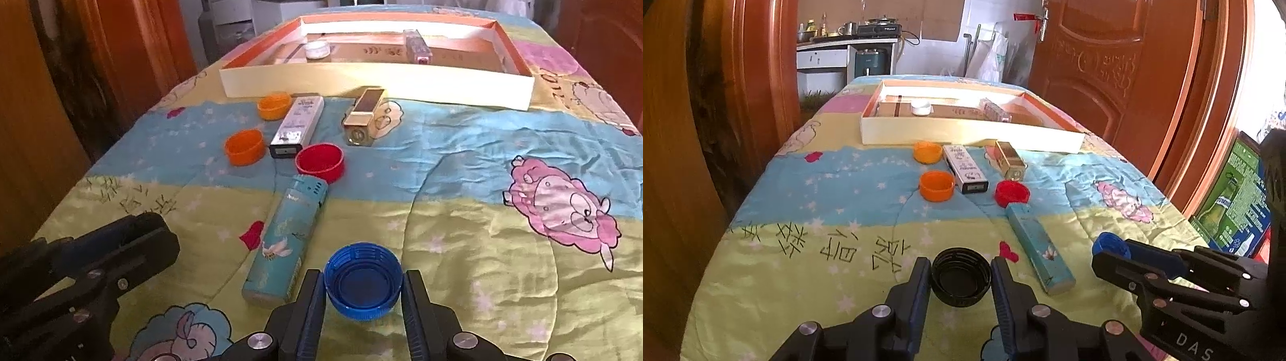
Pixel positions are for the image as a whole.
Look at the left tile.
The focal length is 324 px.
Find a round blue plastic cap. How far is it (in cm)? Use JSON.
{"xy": [364, 288], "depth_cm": 12.5}
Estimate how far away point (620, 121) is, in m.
0.247
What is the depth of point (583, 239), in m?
0.151
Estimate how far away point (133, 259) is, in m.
0.112
